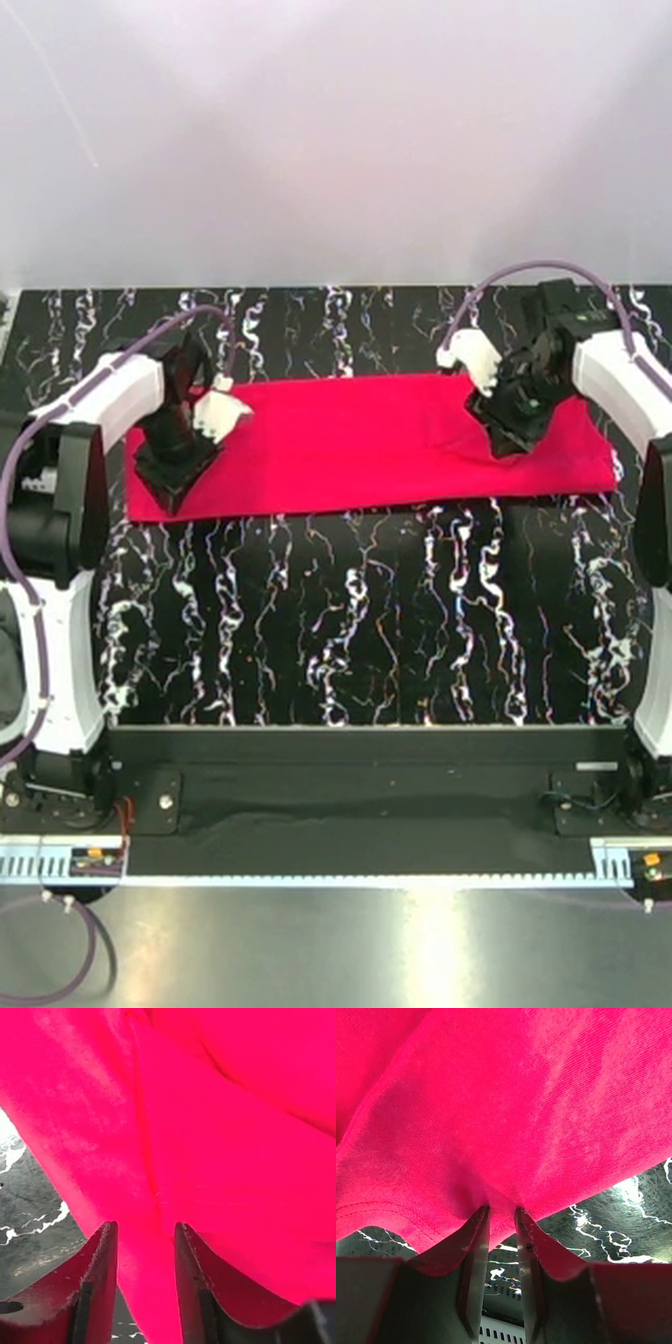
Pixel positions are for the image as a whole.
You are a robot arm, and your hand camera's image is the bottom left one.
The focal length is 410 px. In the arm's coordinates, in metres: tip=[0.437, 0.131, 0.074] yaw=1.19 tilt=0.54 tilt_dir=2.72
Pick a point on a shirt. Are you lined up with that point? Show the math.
Shirt: pixel (280, 1081)
Going straight down, the gripper lands at: (143, 1191)
Offset right in the image ≈ 0.062 m
Offset up in the image ≈ 0.049 m
Image right, in the arm's axes = (cos(yaw), sin(yaw)) = (cos(1.19), sin(1.19)) = (0.372, 0.928)
Image up, in the arm's axes = (-sin(yaw), cos(yaw)) = (-0.928, 0.372)
Move = offset right × image right + offset up × image up = 0.062 × (0.372, 0.928) + 0.049 × (-0.928, 0.372) = (-0.022, 0.076) m
New position = tip + move = (0.437, 0.131) + (-0.022, 0.076) = (0.415, 0.207) m
Length of the move = √((-0.022)² + 0.076²) = 0.079 m
Lined up (within 0.02 m)? 0.079 ≥ 0.02, so no
